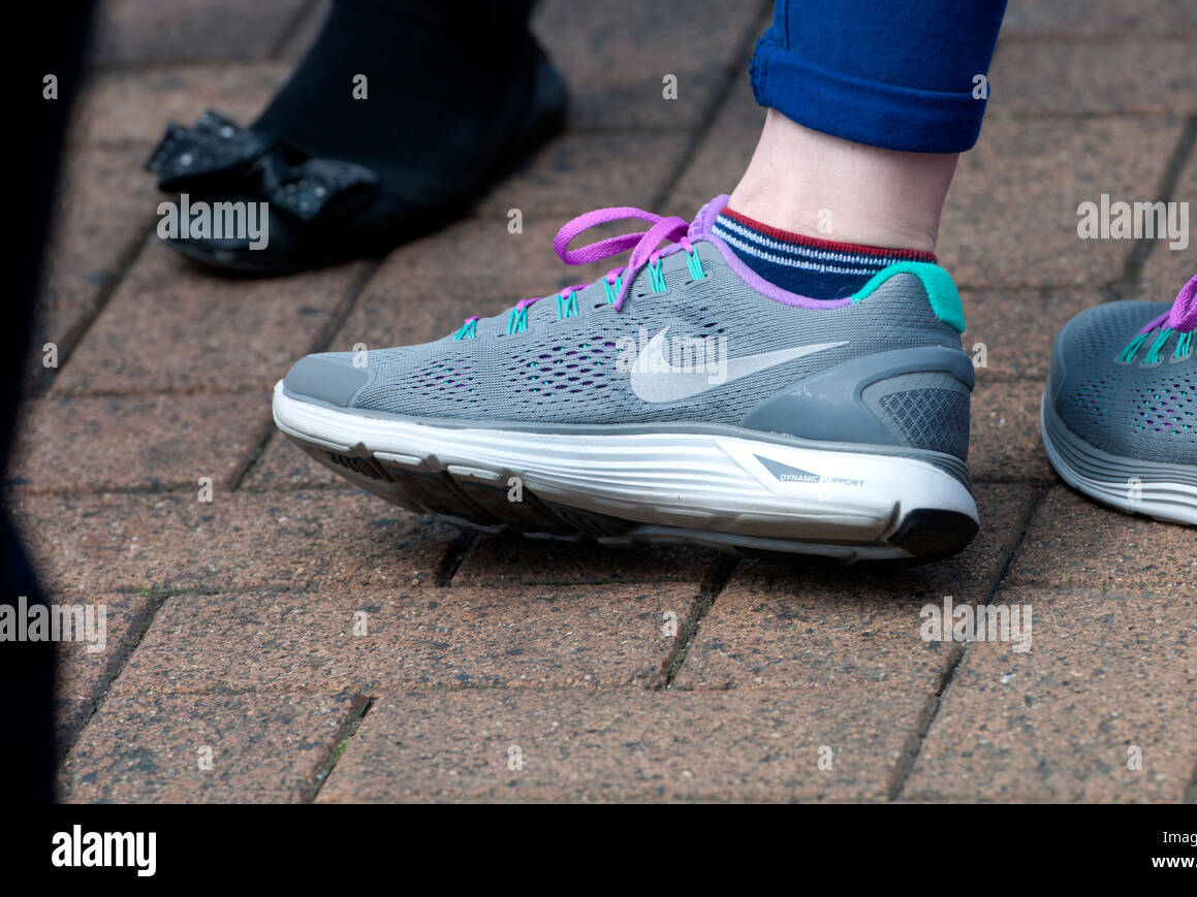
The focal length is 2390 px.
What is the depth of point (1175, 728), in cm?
80.3
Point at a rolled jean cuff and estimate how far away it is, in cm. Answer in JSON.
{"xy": [863, 104], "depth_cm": 86.6}
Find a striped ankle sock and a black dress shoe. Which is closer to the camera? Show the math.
Striped ankle sock: at (807, 258), depth ≈ 89.2 cm
Black dress shoe: at (322, 191), depth ≈ 119.2 cm
Compare the depths: 89.2 < 119.2
Answer: striped ankle sock
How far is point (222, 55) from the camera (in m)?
1.452
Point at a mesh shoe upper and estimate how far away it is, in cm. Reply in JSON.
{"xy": [613, 338], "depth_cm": 90.0}
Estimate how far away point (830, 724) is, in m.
0.819
